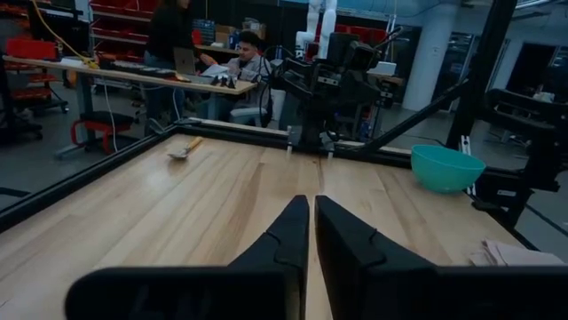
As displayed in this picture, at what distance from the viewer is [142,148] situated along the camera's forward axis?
630 millimetres

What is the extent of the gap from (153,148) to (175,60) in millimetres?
2176

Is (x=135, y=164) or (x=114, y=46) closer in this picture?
(x=135, y=164)

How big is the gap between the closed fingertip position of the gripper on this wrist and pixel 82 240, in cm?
36.0

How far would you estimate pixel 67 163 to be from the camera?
2.525 metres

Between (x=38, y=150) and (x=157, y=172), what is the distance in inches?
117.76

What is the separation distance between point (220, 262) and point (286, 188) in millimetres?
236

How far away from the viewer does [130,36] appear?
424.5 centimetres

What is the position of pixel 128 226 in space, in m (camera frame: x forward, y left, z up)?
(0.384, 0.213, -0.085)

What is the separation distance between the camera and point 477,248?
43.7 cm

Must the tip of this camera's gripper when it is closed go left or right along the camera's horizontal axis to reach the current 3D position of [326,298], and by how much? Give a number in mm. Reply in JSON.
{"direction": "right", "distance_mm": 34}

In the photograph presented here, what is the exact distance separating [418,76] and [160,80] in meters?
4.351

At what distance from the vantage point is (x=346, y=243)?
7.0 centimetres

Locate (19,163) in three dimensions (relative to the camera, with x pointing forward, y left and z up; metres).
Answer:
(2.415, 2.261, 0.002)

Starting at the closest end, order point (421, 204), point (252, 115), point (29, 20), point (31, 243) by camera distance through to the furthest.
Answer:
point (31, 243) → point (421, 204) → point (252, 115) → point (29, 20)

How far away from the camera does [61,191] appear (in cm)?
42.6

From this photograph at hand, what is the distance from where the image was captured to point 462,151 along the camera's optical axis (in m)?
0.700

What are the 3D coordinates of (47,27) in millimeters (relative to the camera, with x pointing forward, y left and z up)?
(2439, 2046, 1166)

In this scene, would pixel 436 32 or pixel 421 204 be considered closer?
pixel 421 204

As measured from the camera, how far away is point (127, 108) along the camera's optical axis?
3.185 meters

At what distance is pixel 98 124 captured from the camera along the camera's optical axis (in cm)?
270.5

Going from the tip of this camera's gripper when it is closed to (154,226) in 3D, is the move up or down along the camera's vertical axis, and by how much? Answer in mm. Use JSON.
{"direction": "down", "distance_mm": 67}

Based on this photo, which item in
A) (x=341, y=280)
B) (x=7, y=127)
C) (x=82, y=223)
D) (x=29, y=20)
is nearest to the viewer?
(x=341, y=280)

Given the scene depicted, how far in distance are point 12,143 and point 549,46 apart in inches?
279.12

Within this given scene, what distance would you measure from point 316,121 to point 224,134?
0.821ft

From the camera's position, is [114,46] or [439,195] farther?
[114,46]

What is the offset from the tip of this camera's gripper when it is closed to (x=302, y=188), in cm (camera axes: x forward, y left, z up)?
(44.9, -2.1, -3.0)
